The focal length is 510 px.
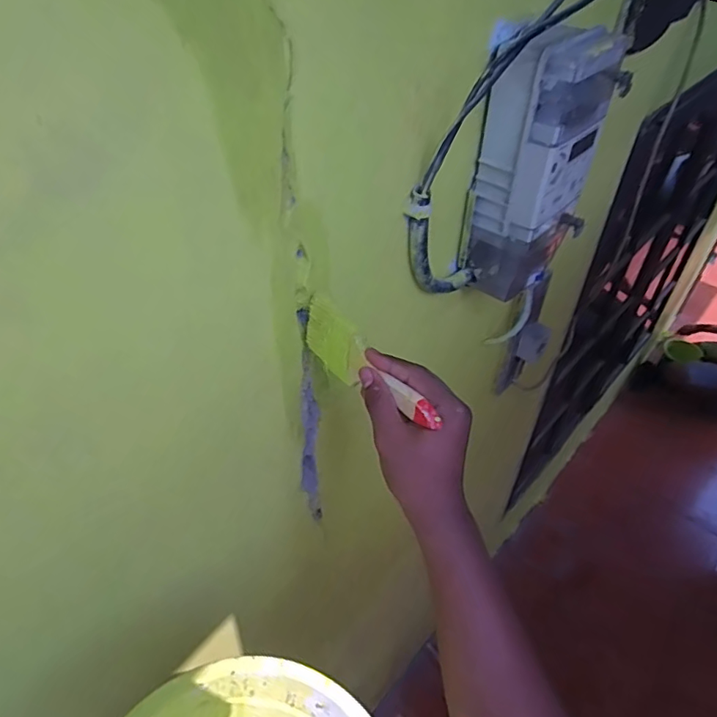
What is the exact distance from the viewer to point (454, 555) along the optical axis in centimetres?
38.5

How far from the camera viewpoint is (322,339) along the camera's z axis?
19.03 inches

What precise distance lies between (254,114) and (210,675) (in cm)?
40.6

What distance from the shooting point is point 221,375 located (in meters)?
0.454

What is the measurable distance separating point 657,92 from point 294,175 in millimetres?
973

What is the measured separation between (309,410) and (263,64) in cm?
37.3

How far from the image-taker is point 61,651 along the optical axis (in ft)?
1.591

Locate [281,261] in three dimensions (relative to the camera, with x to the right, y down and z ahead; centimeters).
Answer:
(-6.6, -8.4, 44.2)

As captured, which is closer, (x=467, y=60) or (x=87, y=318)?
(x=87, y=318)

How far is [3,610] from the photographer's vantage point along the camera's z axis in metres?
0.403

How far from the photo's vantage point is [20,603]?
1.359ft

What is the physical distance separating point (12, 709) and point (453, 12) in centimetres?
74.9

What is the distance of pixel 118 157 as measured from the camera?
1.004ft

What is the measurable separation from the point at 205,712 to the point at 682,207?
2.433m

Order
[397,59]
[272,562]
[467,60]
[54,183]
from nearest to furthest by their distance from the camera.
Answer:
[54,183] < [397,59] < [467,60] < [272,562]

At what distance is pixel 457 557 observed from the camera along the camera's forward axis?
384 mm

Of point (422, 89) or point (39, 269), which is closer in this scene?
point (39, 269)

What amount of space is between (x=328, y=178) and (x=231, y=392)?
21.2 cm

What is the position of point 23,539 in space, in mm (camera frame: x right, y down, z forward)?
(-252, 136, 386)

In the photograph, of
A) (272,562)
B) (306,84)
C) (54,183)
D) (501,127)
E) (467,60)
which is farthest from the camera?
(272,562)

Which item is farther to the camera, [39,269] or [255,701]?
[255,701]

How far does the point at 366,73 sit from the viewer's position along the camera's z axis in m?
0.427

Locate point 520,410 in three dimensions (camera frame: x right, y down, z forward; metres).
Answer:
(0.480, 0.155, 1.521)
